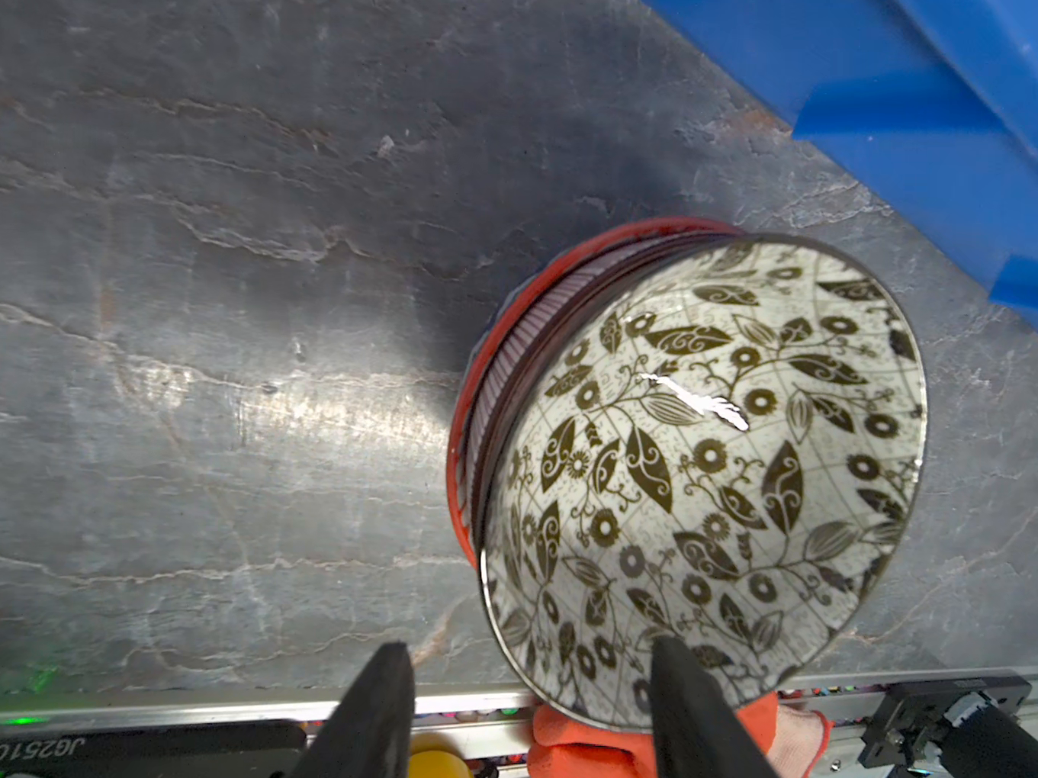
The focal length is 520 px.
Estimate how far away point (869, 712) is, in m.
0.384
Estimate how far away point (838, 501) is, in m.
0.149
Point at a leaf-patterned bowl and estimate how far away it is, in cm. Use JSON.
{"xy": [703, 471], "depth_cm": 17.1}
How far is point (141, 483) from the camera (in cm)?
16.1
